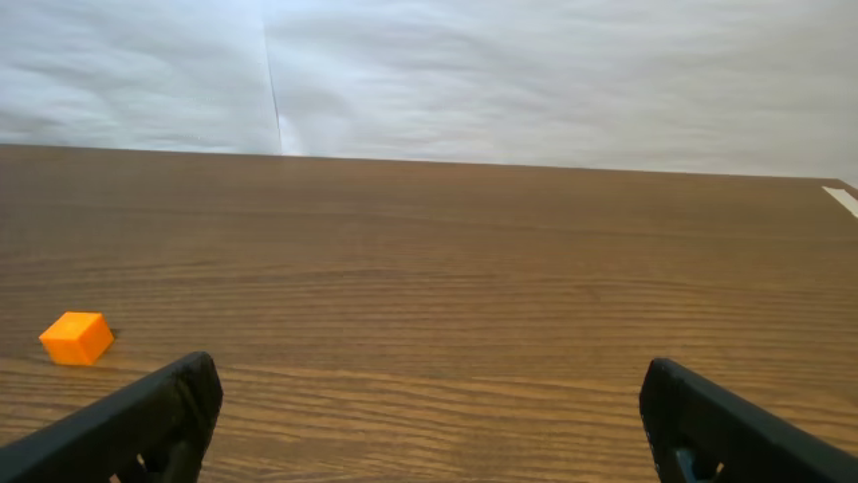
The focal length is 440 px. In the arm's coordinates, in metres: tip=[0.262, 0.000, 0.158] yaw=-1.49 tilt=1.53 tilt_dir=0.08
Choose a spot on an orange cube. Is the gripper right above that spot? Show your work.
Orange cube: pixel (75, 337)
Spot straight below the gripper: below the picture
Gap right in the picture ≈ -0.240 m
Gap up in the picture ≈ 0.151 m
Picture right, in the arm's axes = (cos(yaw), sin(yaw)) = (cos(-1.49), sin(-1.49)) = (0.081, -0.997)
Picture up, in the arm's axes = (-sin(yaw), cos(yaw)) = (0.997, 0.081)
Move = gap right × picture right + gap up × picture up = -0.240 × (0.081, -0.997) + 0.151 × (0.997, 0.081) = (0.131, 0.252) m
Target = tip + move = (0.262, 0.000) + (0.131, 0.252) = (0.393, 0.252) m
Distance to move = √(0.131² + 0.252²) = 0.284 m
Lined up (within 0.02 m)? 0.284 ≥ 0.02, so no
